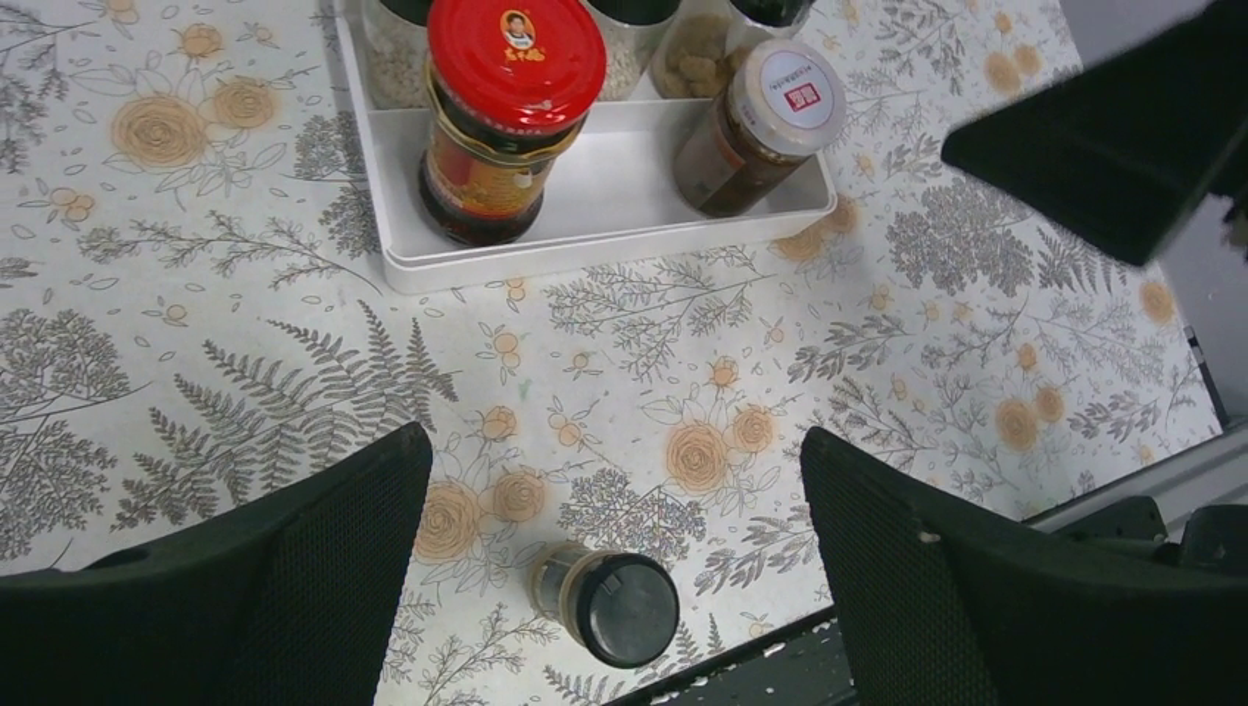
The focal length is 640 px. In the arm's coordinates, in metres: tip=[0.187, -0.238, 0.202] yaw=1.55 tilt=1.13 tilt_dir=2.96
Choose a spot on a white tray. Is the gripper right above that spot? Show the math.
White tray: pixel (604, 194)
Going straight down, the gripper lands at: (495, 476)
Offset right in the image: about 0.055 m
Offset up in the image: about 0.167 m
Image right, in the arm's axes = (cos(yaw), sin(yaw)) = (cos(1.55), sin(1.55)) = (0.021, 1.000)
Image up, in the arm's axes = (-sin(yaw), cos(yaw)) = (-1.000, 0.021)
Move = offset right * image right + offset up * image up = 0.055 * (0.021, 1.000) + 0.167 * (-1.000, 0.021) = (-0.166, 0.059) m
Target = tip + move = (0.187, -0.238) + (-0.166, 0.059) = (0.021, -0.179) m
Length of the move = sqrt((-0.166)^2 + 0.059^2) = 0.176 m
Lined up (within 0.02 m)? 0.176 >= 0.02, so no
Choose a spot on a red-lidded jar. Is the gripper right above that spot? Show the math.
Red-lidded jar: pixel (517, 55)
Going straight down, the gripper lands at: (495, 476)
Offset right in the image: about -0.021 m (measured parallel to the ground, though from here the point appears right of the landing spot)
Offset up in the image: about 0.143 m
Image right, in the arm's axes = (cos(yaw), sin(yaw)) = (cos(1.55), sin(1.55)) = (0.021, 1.000)
Image up, in the arm's axes = (-sin(yaw), cos(yaw)) = (-1.000, 0.021)
Move = offset right * image right + offset up * image up = -0.021 * (0.021, 1.000) + 0.143 * (-1.000, 0.021) = (-0.143, -0.018) m
Target = tip + move = (0.187, -0.238) + (-0.143, -0.018) = (0.044, -0.256) m
Length of the move = sqrt((-0.143)^2 + (-0.018)^2) = 0.144 m
Lined up (within 0.02 m)? 0.144 >= 0.02, so no
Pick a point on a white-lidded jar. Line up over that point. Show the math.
White-lidded jar: pixel (773, 121)
Going straight down, the gripper lands at: (495, 476)
Offset right in the image: about 0.111 m
Offset up in the image: about 0.170 m
Image right, in the arm's axes = (cos(yaw), sin(yaw)) = (cos(1.55), sin(1.55)) = (0.021, 1.000)
Image up, in the arm's axes = (-sin(yaw), cos(yaw)) = (-1.000, 0.021)
Move = offset right * image right + offset up * image up = 0.111 * (0.021, 1.000) + 0.170 * (-1.000, 0.021) = (-0.168, 0.115) m
Target = tip + move = (0.187, -0.238) + (-0.168, 0.115) = (0.019, -0.123) m
Length of the move = sqrt((-0.168)^2 + 0.115^2) = 0.204 m
Already lined up (within 0.02 m)? 0.204 >= 0.02, so no
